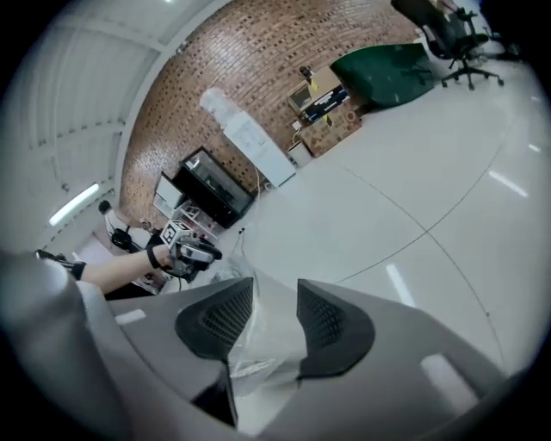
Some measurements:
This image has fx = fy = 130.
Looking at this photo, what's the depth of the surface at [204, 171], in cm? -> 153.4 cm
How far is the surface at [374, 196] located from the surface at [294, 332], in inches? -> 23.8 in
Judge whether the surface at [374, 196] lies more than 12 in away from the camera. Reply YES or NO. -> YES
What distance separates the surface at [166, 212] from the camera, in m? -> 1.795 m
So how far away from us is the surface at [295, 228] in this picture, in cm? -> 73.4 cm
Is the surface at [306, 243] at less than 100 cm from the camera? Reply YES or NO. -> YES
